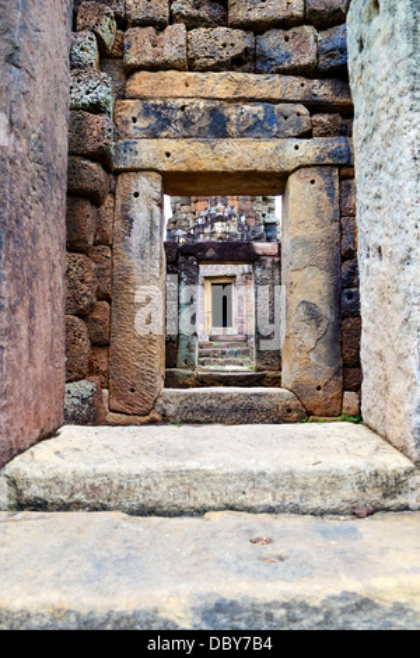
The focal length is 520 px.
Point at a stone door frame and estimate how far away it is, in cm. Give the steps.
Pixel: (297, 258)
Endpoints: (135, 415), (300, 140)
Apparent size = sqrt((300 - 135)**2 + (415 - 140)**2) = 321 px
Actual size ~ 193.7 cm
Depth = focal length * actual size / apparent size = 520 * 193.7 / 321 = 313.8 cm
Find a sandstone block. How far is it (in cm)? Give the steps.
Pixel: (312, 290)
Endpoints: (310, 170), (315, 413)
Apparent size = sqrt((315 - 310)**2 + (413 - 170)**2) = 243 px
Actual size ~ 147.4 cm
Depth = focal length * actual size / apparent size = 520 * 147.4 / 243 = 315.4 cm
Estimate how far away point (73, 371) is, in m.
2.732
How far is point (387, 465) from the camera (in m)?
1.505
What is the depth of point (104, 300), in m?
3.105
